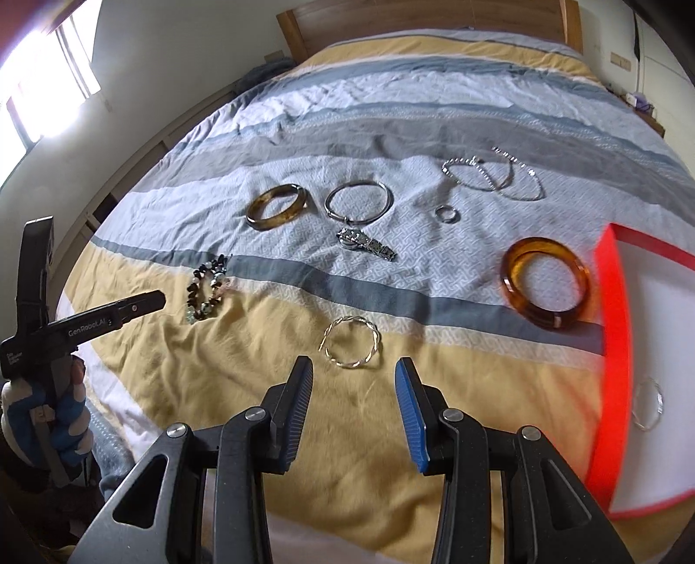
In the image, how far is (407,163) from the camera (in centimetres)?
28.2

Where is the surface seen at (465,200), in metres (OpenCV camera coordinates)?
(0.107, -0.091, 0.230)

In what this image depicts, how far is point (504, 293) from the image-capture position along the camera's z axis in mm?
172

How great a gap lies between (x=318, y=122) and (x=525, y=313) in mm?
483

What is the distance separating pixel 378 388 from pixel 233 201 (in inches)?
12.27

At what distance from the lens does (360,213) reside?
0.257 metres

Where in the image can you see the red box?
(613, 347)

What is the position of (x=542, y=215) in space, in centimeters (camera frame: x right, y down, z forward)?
(17.3, -7.4, 19.4)

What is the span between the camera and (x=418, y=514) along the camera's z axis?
0.113m

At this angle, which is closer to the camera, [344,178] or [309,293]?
[309,293]

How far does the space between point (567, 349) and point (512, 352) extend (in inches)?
1.73

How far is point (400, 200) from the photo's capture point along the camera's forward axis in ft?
0.828

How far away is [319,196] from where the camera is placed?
0.285 m

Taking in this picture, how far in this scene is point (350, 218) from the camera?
0.843 ft

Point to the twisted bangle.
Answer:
[352, 343]

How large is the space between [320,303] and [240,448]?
15.4 cm

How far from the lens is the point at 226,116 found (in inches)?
30.62

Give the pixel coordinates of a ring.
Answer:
[650,404]

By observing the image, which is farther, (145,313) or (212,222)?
(212,222)
